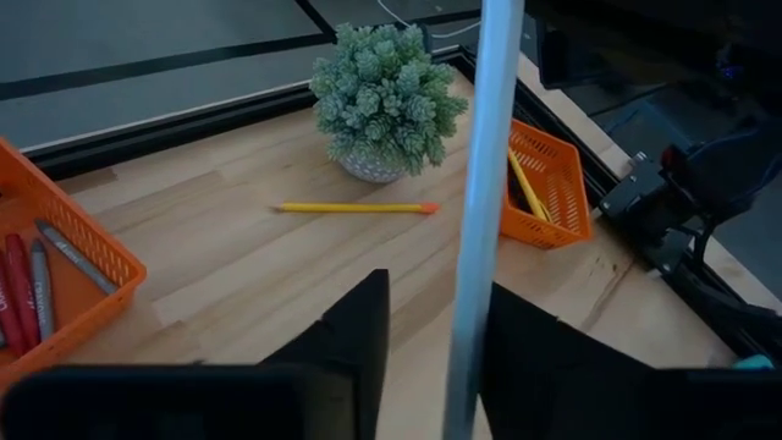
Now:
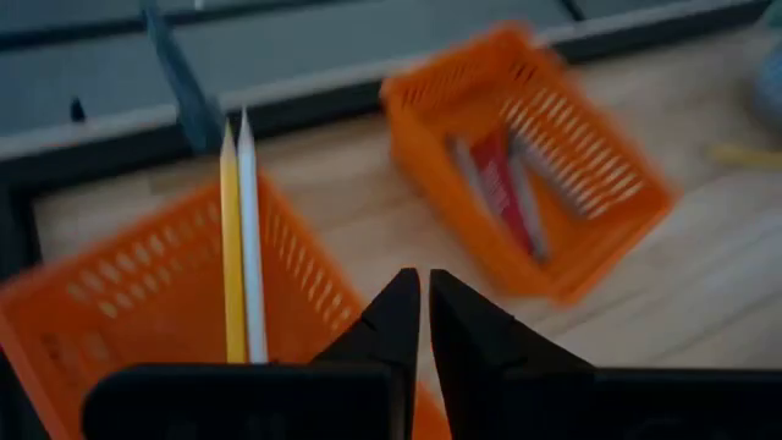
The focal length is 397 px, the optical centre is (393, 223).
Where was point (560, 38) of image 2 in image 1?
[122, 129]
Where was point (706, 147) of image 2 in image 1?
[286, 204]
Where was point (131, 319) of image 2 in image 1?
out of view
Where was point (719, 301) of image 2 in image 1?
[269, 344]
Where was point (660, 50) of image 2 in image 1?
[256, 125]
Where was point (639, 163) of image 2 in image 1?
[112, 246]
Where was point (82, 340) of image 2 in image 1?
out of view
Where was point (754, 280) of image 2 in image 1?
[311, 316]
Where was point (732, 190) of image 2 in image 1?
[305, 238]
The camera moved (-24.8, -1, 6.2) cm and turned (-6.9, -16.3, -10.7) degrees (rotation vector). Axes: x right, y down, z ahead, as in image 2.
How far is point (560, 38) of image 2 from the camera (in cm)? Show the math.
In image 1: (122, 129)
Lens distortion: small
Without the rotation = (122, 129) rotated by (6.9, 16.3, 10.7) degrees = (280, 58)
Parallax in x = 280 - 560 = -280 px
Pixels from centre = 280 - 393 = -113 px
Depth = (focal length * move right - pixels from centre * move ahead) / parallax = (397 * (-24.8) - (-113) * 6.2) / (-280) = (-9845.6 - (-700.6)) / (-280) = -9145 / (-280) = 32.7 cm
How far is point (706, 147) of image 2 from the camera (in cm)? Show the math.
In image 1: (286, 204)
Lens distortion: small
Without the rotation = (286, 204) rotated by (6.9, 16.3, 10.7) degrees = (410, 148)
Parallax in x = 410 - 706 = -296 px
Pixels from centre = 410 - 393 = 17 px
Depth = (focal length * move right - pixels from centre * move ahead) / parallax = (397 * (-24.8) - 17 * 6.2) / (-296) = (-9845.6 - 105.4) / (-296) = -9951 / (-296) = 33.6 cm
